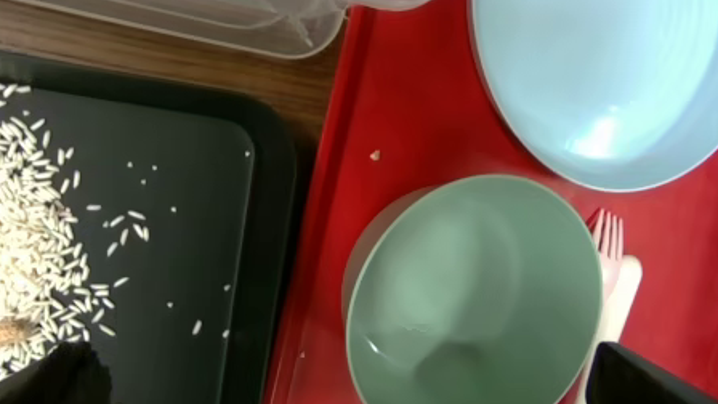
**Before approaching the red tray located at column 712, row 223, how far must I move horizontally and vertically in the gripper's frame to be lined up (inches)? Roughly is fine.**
Shift 9in to the right and 3in down.

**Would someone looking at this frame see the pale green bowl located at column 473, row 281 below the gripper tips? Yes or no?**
No.

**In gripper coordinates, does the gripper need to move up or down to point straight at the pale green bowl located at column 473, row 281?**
Move down.

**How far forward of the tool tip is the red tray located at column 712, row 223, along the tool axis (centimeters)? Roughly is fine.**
It's 20cm.

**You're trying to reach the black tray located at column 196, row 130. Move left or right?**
left

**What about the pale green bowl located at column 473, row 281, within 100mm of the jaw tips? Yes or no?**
No.

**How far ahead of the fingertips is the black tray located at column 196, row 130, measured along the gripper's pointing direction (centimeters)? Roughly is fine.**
The black tray located at column 196, row 130 is 13cm ahead.

